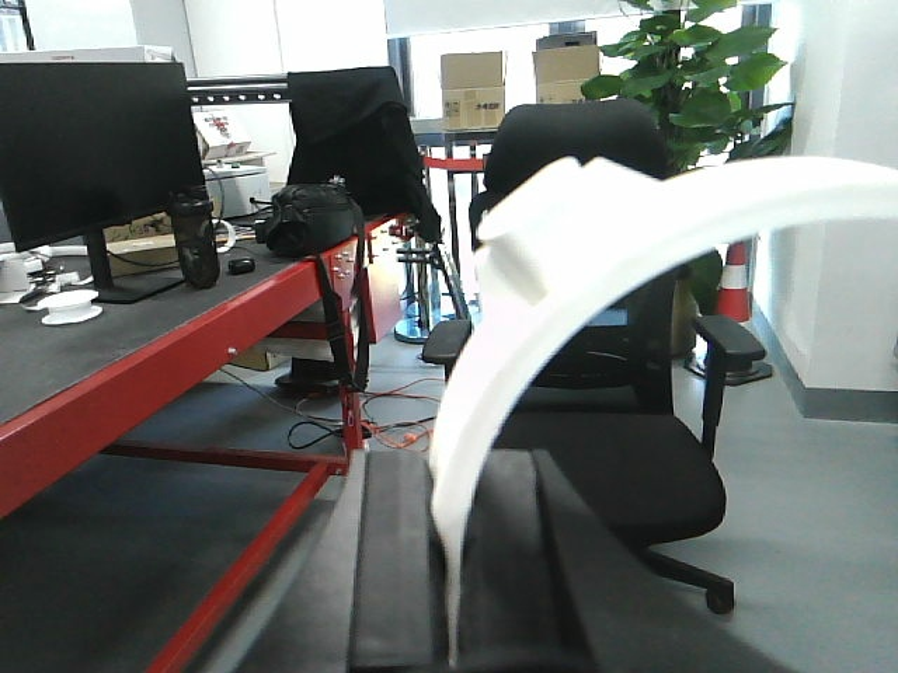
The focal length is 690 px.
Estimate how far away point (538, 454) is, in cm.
10.7
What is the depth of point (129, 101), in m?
1.516
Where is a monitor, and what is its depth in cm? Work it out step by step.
Location: (98, 154)
Opposite edges: (108, 62), (110, 301)
Apparent size = √((110 - 108)² + (301 - 62)²) = 239 px
Physical size ≈ 50.3 cm
Distance from the camera = focal length × physical size / apparent size = 690 × 50.3 / 239 = 145.2 cm
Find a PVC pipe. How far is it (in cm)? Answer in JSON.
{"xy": [561, 239], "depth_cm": 8.9}
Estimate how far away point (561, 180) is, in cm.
10.1
